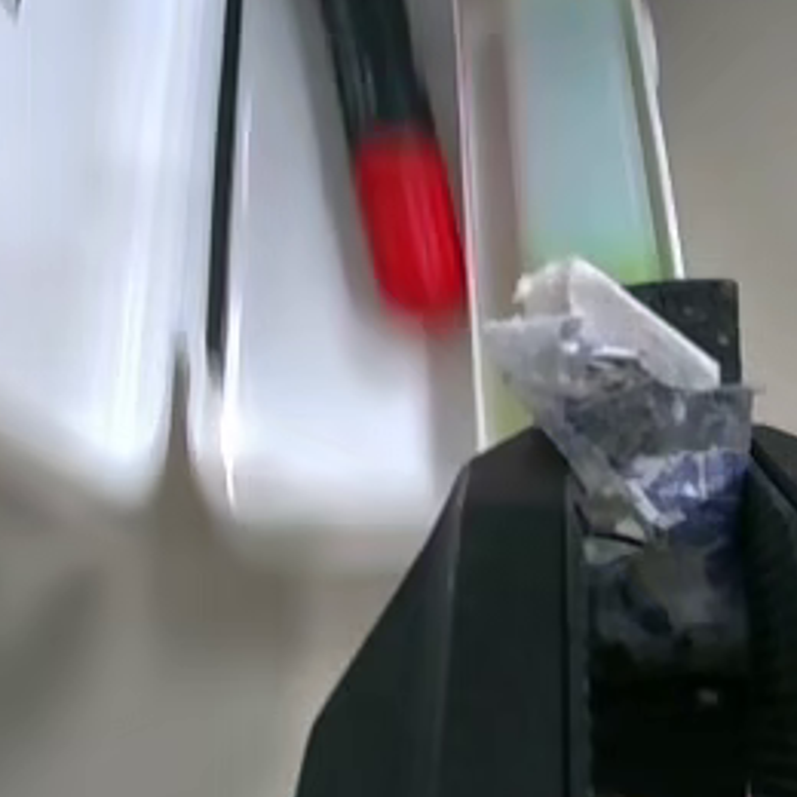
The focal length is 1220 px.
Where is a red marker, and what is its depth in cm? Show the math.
Location: (381, 99)
Opposite edges: (338, 90), (419, 74)
Apparent size = √((419 − 338)² + (90 − 74)²) = 83 px
Actual size ≈ 1.5 cm
Distance from the camera = focal length × actual size ÷ apparent size = 1220 × 1.5 ÷ 83 = 22.0 cm
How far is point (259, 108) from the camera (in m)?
0.229
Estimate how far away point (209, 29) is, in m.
0.227
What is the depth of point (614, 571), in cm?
8.3
